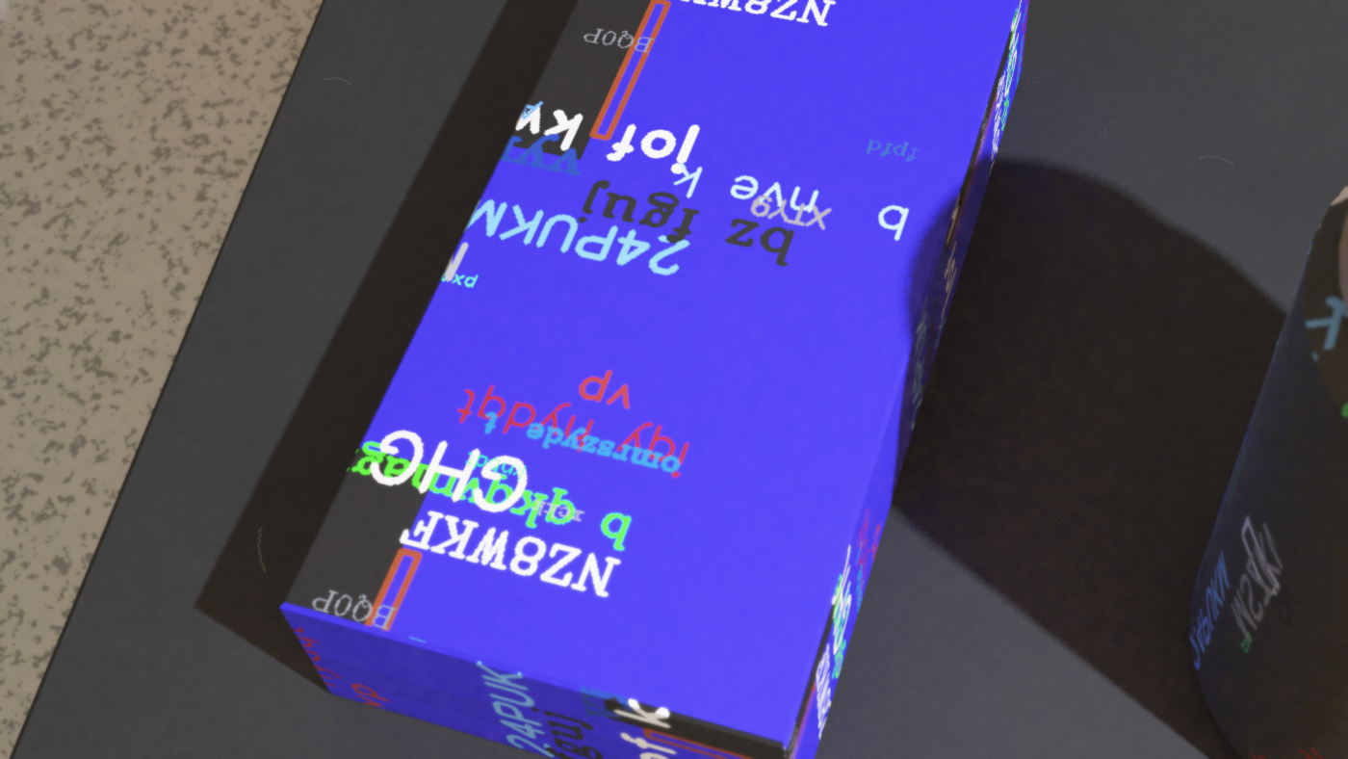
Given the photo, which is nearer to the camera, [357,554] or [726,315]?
[357,554]

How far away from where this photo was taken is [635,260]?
32.9 centimetres

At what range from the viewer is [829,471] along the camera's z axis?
0.301 metres

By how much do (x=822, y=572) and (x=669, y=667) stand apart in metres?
0.030

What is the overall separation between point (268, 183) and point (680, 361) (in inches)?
5.05

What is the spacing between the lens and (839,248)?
0.327m

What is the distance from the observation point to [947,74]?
13.69 inches

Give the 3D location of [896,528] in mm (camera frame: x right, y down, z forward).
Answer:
(42, 28, 335)

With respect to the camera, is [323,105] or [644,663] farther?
[323,105]

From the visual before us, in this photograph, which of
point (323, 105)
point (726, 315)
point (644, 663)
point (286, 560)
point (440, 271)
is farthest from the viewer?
point (323, 105)

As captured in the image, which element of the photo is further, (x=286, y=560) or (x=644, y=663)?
(x=286, y=560)

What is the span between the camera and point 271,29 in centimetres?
148.3

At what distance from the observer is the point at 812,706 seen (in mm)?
293

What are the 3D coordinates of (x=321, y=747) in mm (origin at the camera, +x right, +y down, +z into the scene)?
(-63, 66, 321)

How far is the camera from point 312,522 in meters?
0.347

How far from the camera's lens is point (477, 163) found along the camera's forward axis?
0.394 m

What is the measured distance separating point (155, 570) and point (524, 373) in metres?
0.087

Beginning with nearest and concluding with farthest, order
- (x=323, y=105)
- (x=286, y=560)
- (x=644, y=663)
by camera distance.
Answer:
(x=644, y=663) < (x=286, y=560) < (x=323, y=105)

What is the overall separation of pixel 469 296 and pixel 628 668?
8.1 cm

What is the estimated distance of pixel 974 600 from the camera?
0.326 meters

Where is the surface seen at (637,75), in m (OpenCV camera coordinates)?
(-0.007, -0.060, 0.354)

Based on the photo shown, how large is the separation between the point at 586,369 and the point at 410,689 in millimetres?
63

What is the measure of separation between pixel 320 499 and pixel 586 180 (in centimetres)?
8.1
